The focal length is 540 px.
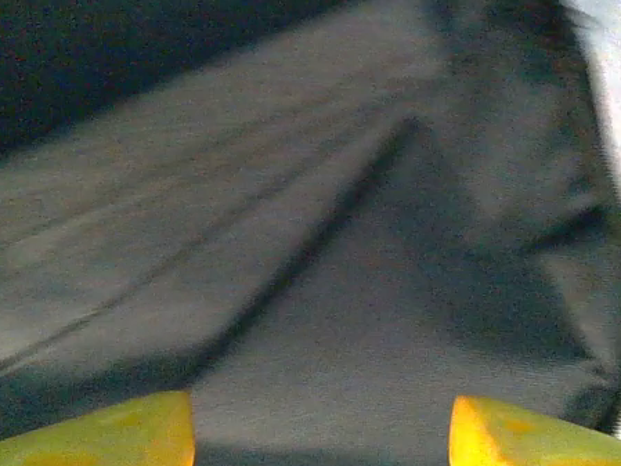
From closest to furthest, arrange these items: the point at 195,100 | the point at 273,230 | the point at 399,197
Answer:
the point at 195,100 < the point at 273,230 < the point at 399,197

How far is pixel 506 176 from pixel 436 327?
0.067 metres

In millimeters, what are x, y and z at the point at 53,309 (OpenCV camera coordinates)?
(-72, 21, 150)

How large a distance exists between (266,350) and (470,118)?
0.117 m

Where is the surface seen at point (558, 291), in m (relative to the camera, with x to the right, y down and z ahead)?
(0.102, 0.024, 0.220)

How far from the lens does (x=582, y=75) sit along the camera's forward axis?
0.718 feet

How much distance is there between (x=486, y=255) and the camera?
8.29 inches

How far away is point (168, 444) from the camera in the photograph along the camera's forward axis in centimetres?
8.1

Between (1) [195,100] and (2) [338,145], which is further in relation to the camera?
(2) [338,145]

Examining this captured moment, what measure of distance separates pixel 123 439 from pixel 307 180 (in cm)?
11.8

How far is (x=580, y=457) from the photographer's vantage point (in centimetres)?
6.9

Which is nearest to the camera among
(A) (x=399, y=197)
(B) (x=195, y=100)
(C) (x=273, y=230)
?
(B) (x=195, y=100)

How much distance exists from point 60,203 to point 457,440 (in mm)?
111

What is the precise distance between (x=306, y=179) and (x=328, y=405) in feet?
0.252

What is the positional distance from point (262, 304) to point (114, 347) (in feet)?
0.151

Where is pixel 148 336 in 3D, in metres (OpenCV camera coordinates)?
(-0.048, 0.031, 0.161)

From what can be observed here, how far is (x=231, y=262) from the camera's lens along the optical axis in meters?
0.168

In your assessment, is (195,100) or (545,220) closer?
(195,100)

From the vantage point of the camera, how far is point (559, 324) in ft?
0.716

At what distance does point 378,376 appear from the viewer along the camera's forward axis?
0.191 metres

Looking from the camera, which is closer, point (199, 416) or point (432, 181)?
point (199, 416)

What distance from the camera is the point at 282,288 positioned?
177 millimetres

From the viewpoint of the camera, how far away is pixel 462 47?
0.199 m
